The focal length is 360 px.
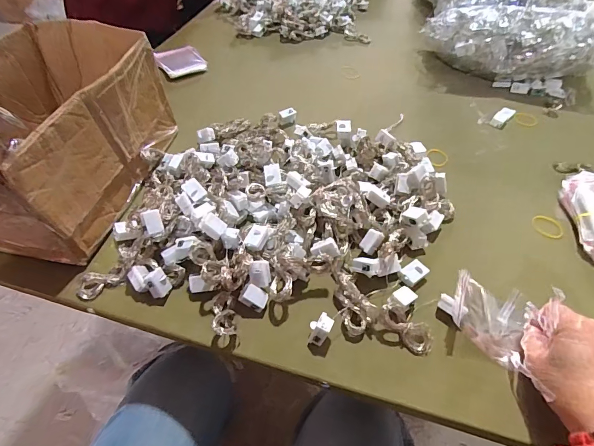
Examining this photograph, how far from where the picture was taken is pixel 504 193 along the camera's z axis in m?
0.49

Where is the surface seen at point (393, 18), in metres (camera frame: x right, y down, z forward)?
(0.234, -0.499, 0.886)

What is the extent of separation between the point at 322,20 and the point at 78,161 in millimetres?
636

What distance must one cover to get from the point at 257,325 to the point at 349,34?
0.68 m

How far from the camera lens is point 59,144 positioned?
1.189 ft

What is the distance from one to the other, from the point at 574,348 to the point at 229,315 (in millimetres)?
286

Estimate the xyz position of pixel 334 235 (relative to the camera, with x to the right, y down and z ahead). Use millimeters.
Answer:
(41, 14, 412)

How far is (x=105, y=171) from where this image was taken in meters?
0.42

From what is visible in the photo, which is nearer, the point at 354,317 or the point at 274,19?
the point at 354,317

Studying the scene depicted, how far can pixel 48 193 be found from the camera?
34.9cm

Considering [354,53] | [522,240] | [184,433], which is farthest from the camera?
[354,53]

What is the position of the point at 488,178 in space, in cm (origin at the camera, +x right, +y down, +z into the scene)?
(26.4, -6.2, 51.1)

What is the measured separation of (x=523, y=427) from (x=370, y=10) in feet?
3.07

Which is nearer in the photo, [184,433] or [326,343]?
[326,343]

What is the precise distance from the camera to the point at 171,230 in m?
0.41

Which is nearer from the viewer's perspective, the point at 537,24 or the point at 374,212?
the point at 374,212

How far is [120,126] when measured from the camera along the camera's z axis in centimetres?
43.7

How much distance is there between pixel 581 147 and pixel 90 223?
68.1cm

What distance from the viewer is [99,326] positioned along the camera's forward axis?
96.4 centimetres

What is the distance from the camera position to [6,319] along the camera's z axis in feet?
3.32

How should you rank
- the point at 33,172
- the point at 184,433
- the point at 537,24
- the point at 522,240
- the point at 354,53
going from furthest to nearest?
the point at 354,53, the point at 537,24, the point at 522,240, the point at 184,433, the point at 33,172

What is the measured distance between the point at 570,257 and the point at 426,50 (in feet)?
1.70

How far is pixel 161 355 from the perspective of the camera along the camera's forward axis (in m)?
0.46
